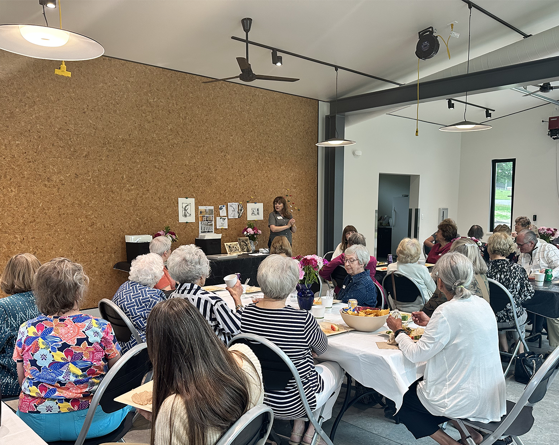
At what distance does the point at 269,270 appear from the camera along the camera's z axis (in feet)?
7.33

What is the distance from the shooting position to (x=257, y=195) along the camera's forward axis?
23.5ft

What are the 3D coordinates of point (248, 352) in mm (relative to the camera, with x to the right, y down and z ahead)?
(-107, 458, 1522)

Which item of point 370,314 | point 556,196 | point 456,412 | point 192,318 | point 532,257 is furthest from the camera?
point 556,196

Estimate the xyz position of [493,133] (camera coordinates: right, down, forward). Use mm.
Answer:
(5074, -2102, 10273)

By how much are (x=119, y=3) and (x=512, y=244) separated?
172 inches

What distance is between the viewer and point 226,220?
22.1 ft

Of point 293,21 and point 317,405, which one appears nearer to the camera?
point 317,405

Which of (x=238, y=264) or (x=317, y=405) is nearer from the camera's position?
(x=317, y=405)

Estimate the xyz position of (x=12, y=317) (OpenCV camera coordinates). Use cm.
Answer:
(-141, 50, 229)

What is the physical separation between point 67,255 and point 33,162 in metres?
1.14

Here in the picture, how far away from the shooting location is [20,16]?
4227 millimetres

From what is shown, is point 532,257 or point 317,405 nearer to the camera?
point 317,405

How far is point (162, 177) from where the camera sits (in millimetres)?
5973

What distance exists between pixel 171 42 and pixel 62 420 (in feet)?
14.8

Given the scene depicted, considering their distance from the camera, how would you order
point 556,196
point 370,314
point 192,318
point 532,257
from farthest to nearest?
point 556,196
point 532,257
point 370,314
point 192,318

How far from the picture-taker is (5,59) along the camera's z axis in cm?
468

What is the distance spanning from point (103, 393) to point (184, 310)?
30.1 inches

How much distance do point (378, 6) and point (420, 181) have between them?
235 inches

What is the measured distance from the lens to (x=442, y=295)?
10.0ft

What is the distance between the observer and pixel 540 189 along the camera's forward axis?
9.45 metres

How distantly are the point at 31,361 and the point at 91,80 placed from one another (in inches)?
171

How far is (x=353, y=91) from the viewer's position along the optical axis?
766 centimetres
